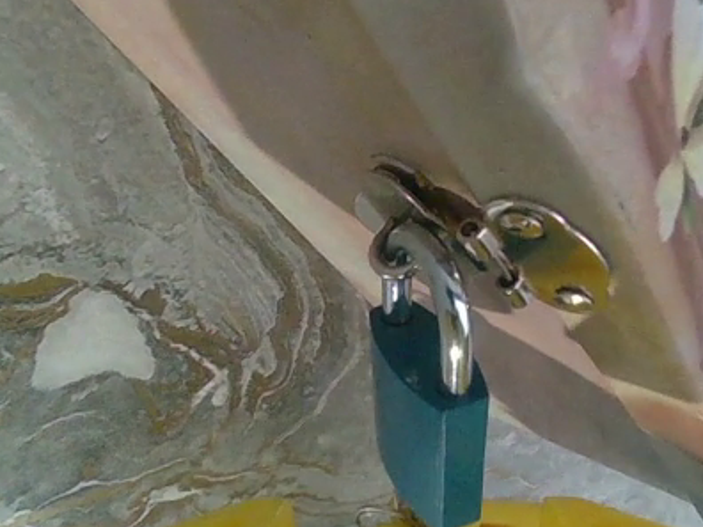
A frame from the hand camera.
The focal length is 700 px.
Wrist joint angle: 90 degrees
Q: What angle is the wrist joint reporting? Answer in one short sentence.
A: The wrist joint is reporting 90 degrees.
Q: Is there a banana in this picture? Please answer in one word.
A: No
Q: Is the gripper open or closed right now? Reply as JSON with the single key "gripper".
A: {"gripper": "open"}
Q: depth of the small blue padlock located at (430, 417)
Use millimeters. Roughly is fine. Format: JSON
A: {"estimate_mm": 86}
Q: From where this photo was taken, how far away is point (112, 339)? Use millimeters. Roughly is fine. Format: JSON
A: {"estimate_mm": 127}
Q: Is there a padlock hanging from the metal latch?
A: Yes, a padlock is hanging from the latch.
